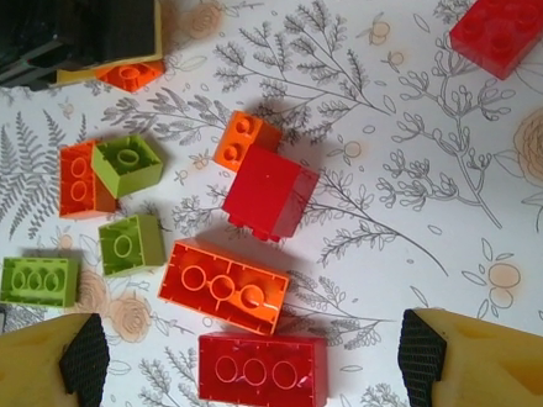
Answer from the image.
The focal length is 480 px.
Seen from the camera, would moving rightward make the gripper's sideways miss of the long red brick located at column 526, row 0 worse? Answer: No
Suppose the long red brick located at column 526, row 0 gets towed away from the red three-stud brick located at column 263, row 370. Which side of the long red brick located at column 526, row 0 is at the front, right or left? Answer: Right
